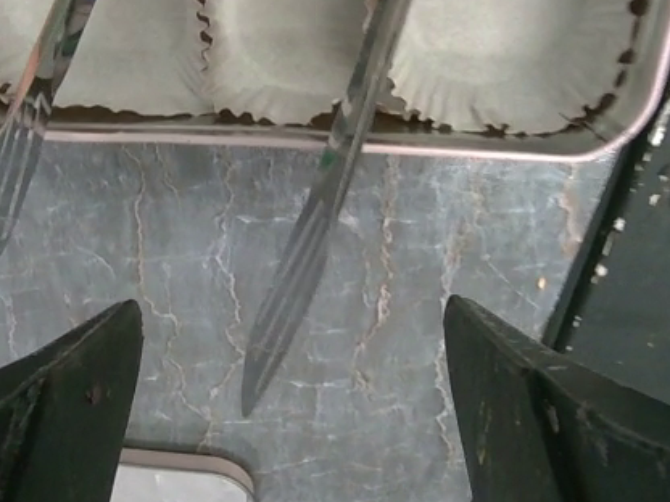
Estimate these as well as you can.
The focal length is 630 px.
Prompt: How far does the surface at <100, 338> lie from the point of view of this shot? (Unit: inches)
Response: 4.5 inches

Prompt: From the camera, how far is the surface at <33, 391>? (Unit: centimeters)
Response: 8.8 centimeters

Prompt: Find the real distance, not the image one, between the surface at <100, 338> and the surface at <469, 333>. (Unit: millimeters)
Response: 71 millimeters

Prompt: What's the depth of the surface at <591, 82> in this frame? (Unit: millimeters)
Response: 172 millimeters

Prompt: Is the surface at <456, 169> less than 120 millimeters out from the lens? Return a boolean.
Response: False

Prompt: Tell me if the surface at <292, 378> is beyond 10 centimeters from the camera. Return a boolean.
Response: True

